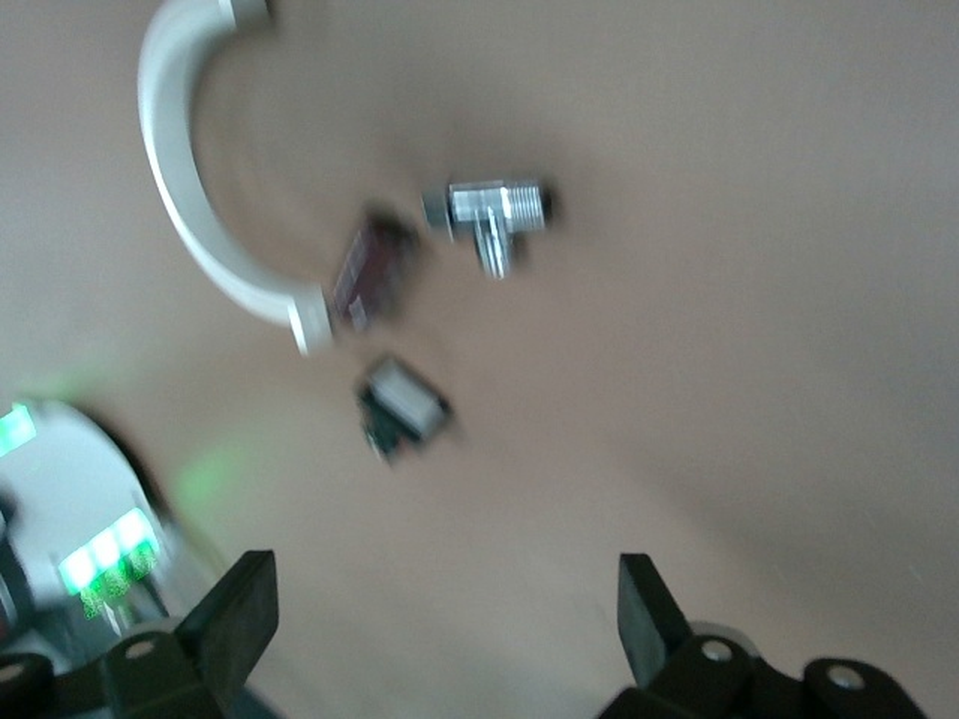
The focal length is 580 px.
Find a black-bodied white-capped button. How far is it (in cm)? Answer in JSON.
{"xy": [402, 405], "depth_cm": 33.1}
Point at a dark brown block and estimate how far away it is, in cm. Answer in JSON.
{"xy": [369, 276], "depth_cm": 30.1}
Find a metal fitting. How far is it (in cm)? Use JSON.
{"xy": [487, 217], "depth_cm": 26.3}
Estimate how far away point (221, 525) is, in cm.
53.0
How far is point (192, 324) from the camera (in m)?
0.41
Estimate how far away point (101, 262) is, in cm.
42.6
